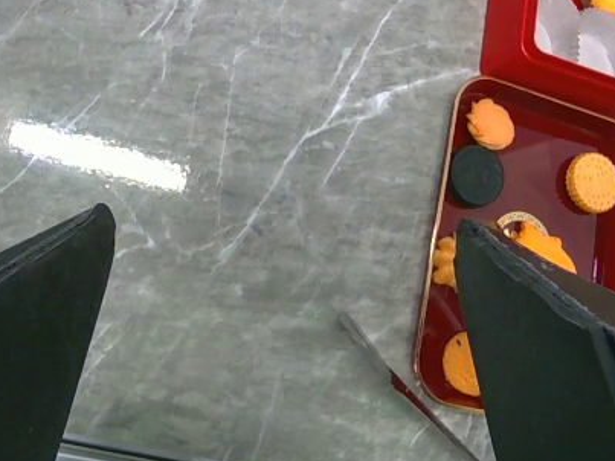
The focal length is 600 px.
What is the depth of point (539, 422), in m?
0.10
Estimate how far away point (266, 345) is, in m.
0.39
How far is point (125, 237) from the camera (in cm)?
37.8
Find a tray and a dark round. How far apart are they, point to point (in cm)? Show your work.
Tray: pixel (554, 130), depth ≈ 48.0 cm
Dark round: pixel (476, 167), depth ≈ 44.0 cm
Gap across the image ≈ 8.0 cm
Depth gap = 48.0 − 44.0 = 4.0 cm
Straight-line distance = √(gap across the image² + depth gap²) = √(8.0² + 4.0²) = 8.9 cm
